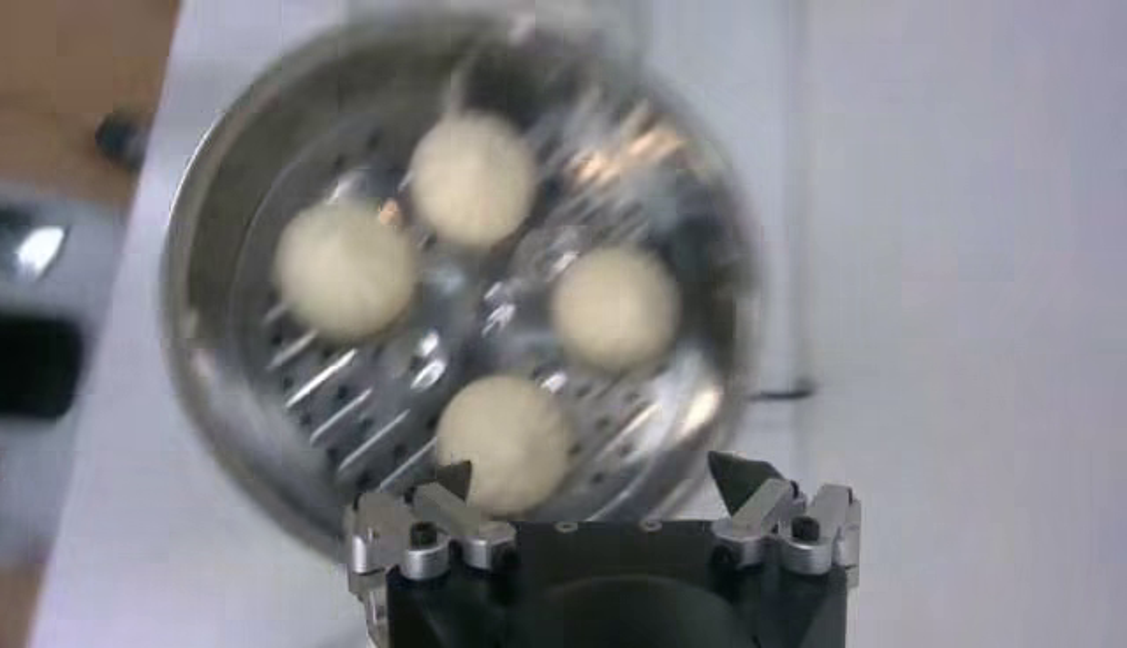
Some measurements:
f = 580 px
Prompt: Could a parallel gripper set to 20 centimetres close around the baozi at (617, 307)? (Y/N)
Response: Y

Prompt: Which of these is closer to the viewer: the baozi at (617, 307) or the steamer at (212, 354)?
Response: steamer

